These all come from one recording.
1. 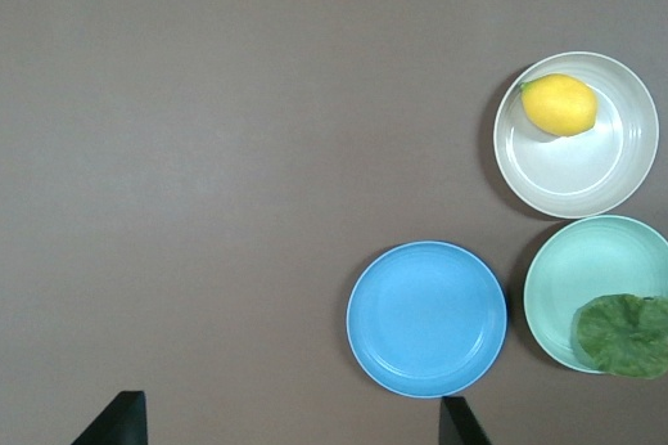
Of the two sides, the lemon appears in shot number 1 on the right.
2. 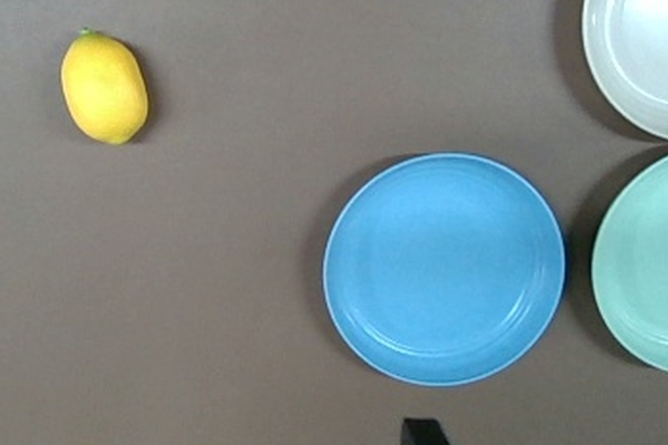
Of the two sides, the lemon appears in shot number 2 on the left.
